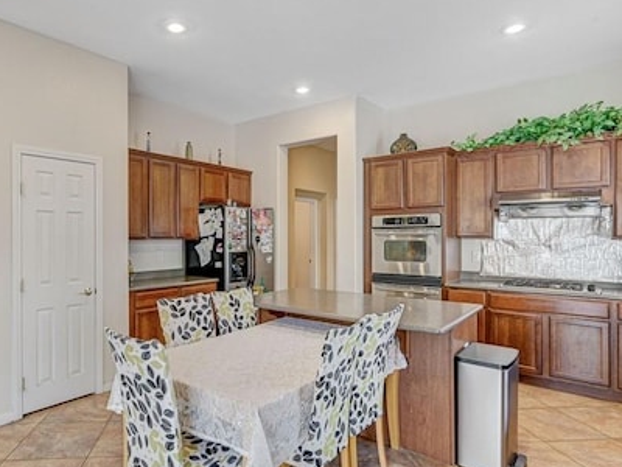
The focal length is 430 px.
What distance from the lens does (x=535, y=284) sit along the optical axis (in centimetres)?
457

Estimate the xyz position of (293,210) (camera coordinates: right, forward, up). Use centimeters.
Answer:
(-30, 625, 32)

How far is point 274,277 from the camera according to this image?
18.0ft

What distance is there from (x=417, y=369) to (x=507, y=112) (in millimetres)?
3263

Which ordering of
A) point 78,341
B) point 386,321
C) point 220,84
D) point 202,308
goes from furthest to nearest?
1. point 220,84
2. point 78,341
3. point 202,308
4. point 386,321

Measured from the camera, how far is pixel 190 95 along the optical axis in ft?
15.2

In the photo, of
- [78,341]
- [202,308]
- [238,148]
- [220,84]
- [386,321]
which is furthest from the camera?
[238,148]

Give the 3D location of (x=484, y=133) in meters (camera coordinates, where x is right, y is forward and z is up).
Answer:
(1.81, 5.06, 1.08)

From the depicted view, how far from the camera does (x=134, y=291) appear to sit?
3839mm

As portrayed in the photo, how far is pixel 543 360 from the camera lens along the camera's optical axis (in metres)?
4.15

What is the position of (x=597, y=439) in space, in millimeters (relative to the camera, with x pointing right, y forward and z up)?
(1862, 3253, -1374)

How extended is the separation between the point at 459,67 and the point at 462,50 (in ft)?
1.35

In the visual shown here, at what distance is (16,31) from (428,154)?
3882mm

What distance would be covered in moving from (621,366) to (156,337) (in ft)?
12.9

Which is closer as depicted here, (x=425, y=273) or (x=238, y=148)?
(x=425, y=273)

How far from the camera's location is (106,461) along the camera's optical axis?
2471 mm

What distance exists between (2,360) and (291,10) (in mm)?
3228

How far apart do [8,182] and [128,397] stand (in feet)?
7.07

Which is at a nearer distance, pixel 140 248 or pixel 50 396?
pixel 50 396

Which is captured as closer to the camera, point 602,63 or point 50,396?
point 50,396

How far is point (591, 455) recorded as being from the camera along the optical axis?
3.03 metres

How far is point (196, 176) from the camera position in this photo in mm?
4814

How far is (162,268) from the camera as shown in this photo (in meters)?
4.92
